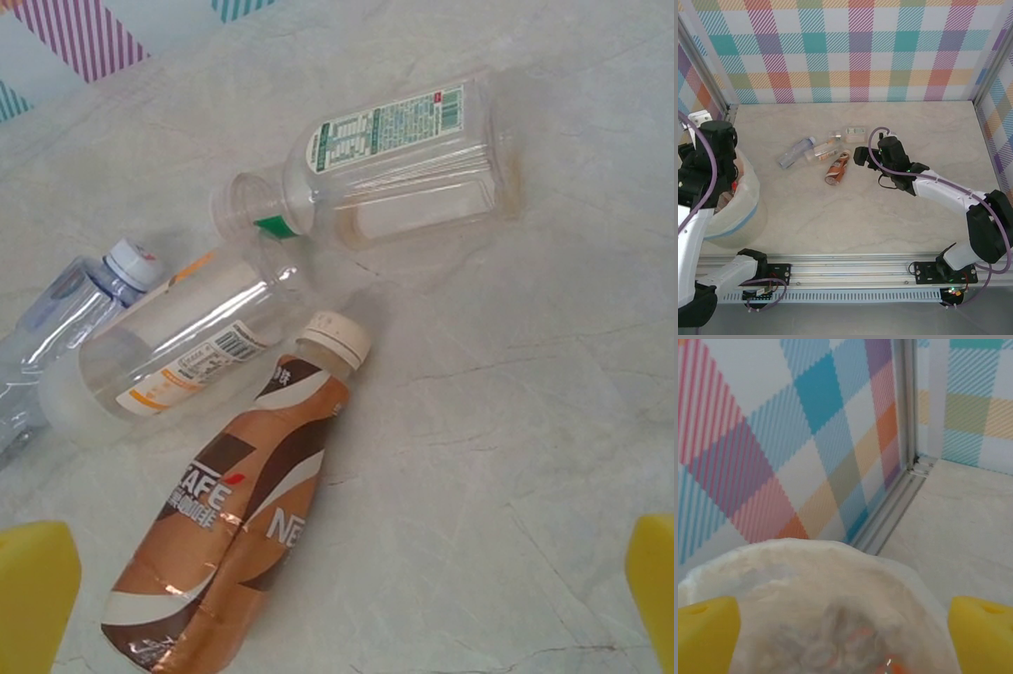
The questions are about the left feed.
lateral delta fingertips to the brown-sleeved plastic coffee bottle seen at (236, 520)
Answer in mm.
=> Something like 44 mm to the left.
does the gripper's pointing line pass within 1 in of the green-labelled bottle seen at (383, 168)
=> nope
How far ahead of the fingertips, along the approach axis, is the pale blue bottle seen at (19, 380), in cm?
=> 22 cm forward.
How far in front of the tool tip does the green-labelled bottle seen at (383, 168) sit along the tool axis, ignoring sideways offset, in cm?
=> About 19 cm, forward only.
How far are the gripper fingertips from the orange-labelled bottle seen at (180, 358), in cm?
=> Estimated at 20 cm.
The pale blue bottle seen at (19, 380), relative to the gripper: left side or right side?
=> Left, judging by the image.
